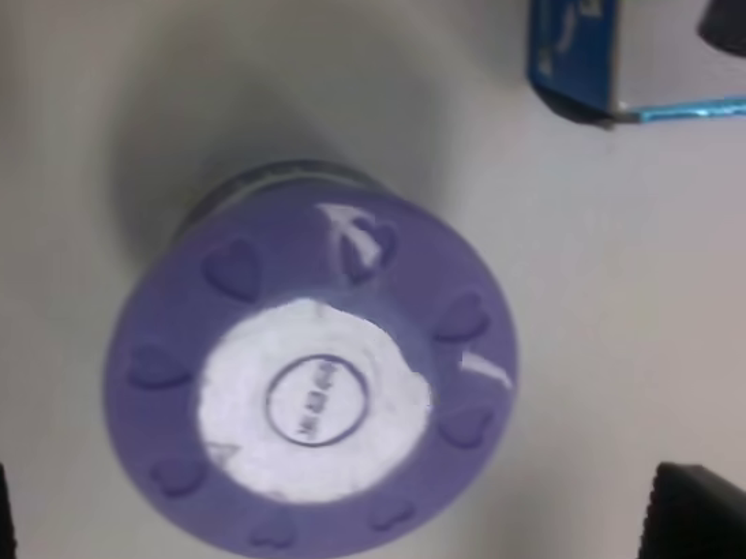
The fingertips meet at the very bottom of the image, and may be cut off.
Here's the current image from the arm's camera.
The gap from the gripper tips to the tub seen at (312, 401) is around 3.0 centimeters.
